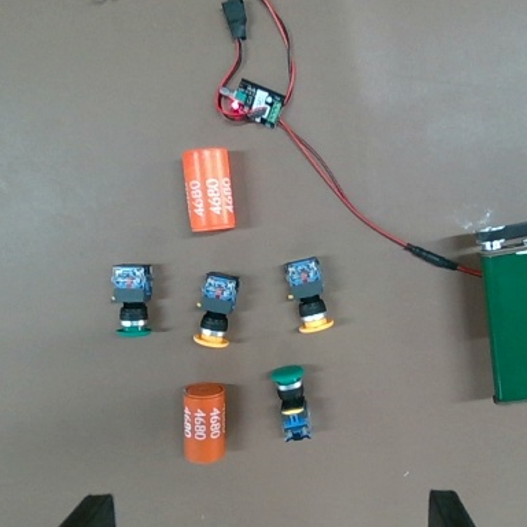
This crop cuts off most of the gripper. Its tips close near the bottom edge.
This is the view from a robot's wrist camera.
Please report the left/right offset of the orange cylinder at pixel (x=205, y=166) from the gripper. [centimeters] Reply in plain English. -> I'd say 9.4 centimeters to the left.
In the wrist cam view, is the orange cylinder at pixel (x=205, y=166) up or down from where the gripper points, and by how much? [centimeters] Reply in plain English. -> I'd say 16.6 centimeters up.
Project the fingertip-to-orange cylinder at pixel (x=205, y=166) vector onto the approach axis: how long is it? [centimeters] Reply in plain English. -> Still 38.2 centimeters.
